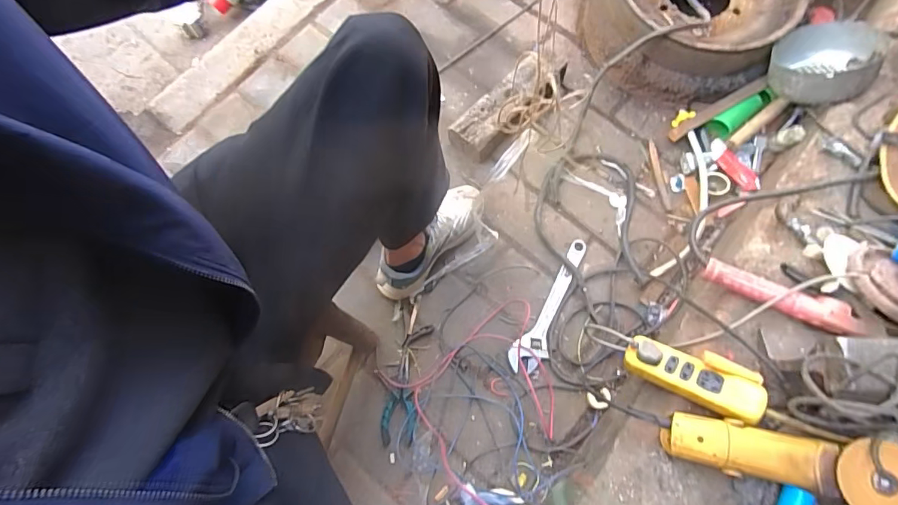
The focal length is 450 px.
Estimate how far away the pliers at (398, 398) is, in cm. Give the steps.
Edges: (403, 351), (403, 446)
Physical span across the line of sight ≈ 17.6 cm
Span in the image = 446 − 351 = 95 px
Depth = focal length × physical span / span in the image = 450 × 17.6 / 95 = 83.4 cm
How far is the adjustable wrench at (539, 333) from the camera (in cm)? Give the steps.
Edges: (586, 245), (512, 371)
Physical span across the line of sight ≈ 28.2 cm
Span in the image = √((586 − 512)² + (371 − 245)²) = 146 px
Depth = focal length × physical span / span in the image = 450 × 28.2 / 146 = 86.9 cm
